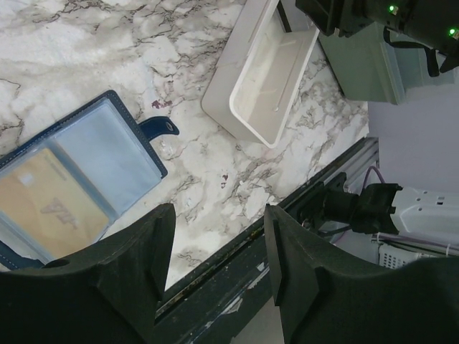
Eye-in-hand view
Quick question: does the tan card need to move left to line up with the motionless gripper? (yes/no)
No
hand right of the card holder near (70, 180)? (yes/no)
Yes
